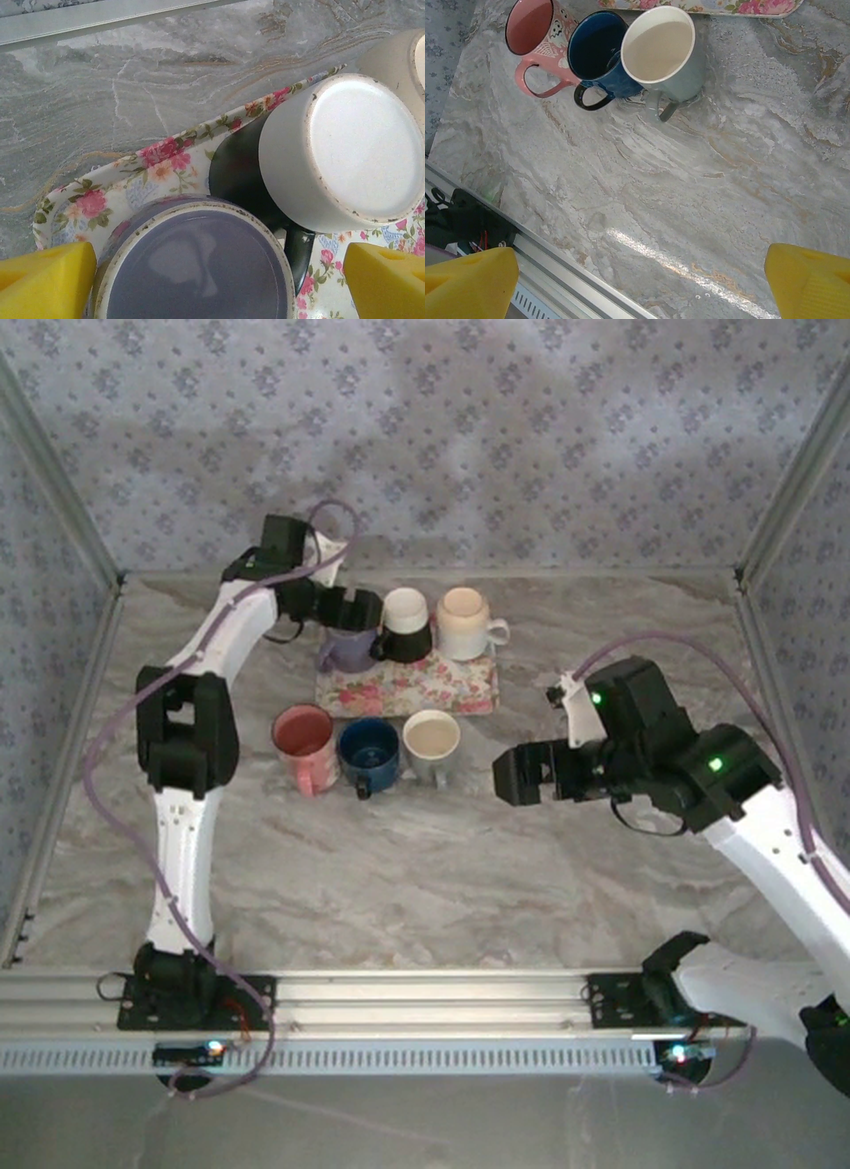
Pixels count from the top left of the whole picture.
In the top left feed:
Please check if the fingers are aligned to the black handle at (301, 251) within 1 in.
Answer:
Nope
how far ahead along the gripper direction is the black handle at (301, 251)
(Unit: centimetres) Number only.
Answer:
3.0
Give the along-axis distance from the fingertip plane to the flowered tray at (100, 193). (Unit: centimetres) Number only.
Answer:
7.3
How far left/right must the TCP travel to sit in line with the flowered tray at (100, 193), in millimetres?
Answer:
left by 78
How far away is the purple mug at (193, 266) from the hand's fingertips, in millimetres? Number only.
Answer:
10
